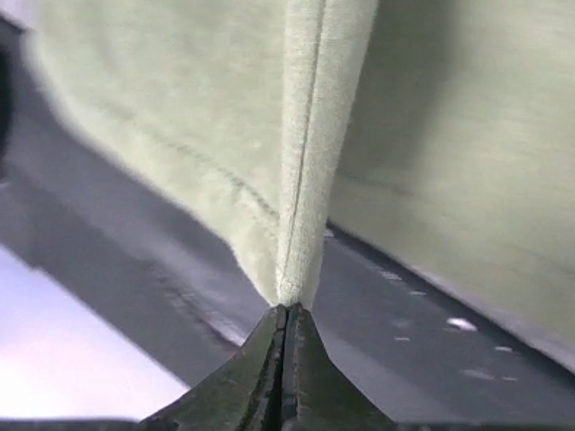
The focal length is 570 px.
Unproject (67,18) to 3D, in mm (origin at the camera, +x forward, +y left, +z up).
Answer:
(218, 81, 73)

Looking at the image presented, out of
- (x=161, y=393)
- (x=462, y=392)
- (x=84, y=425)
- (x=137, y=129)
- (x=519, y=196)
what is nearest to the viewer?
(x=84, y=425)

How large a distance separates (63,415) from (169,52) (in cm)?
27.8

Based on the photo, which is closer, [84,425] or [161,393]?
[84,425]

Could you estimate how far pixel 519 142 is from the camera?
0.451 ft

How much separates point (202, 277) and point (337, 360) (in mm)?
63

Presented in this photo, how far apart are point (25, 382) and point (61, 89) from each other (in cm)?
24.2

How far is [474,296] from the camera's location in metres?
0.161

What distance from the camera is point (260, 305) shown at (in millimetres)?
212

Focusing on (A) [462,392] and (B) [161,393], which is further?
(B) [161,393]

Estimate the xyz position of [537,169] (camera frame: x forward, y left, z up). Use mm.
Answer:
(137, -61, 11)

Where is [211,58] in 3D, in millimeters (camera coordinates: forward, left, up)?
(184, 24, 49)

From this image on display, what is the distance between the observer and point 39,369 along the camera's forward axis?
0.363m

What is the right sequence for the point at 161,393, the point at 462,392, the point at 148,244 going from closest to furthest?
the point at 462,392, the point at 148,244, the point at 161,393

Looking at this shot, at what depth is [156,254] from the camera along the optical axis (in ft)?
0.779

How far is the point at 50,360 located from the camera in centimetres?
34.9

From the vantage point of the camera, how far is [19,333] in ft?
1.176

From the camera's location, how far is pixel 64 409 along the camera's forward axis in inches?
14.42

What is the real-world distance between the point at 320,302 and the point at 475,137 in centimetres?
8.1

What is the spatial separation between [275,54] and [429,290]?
83 millimetres

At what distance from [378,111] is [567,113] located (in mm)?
48

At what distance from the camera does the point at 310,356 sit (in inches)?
4.16

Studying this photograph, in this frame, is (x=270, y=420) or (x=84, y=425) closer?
(x=84, y=425)
